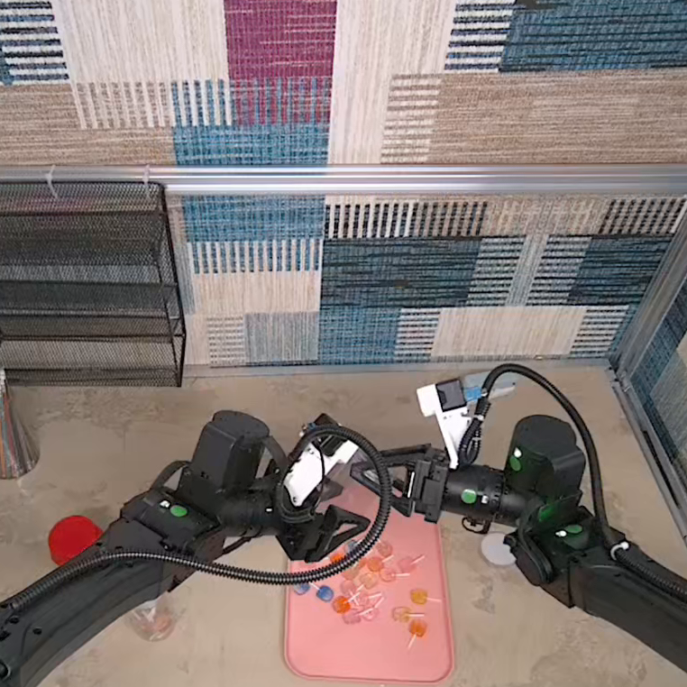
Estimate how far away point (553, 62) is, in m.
0.865
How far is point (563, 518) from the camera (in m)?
0.678
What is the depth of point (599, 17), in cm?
82.3
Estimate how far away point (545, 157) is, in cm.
97.1
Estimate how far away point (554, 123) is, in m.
0.930
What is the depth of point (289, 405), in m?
1.189
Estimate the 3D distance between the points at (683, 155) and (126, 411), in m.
0.933
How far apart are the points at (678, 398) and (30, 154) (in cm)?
106.7
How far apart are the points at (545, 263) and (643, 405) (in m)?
0.335
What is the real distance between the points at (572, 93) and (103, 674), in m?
0.976
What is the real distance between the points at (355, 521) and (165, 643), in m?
0.357
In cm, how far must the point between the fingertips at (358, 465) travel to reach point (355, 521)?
6.7
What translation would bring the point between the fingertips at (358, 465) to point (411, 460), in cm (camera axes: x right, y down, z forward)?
4.7, -0.8, -6.5
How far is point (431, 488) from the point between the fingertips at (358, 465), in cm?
10.0
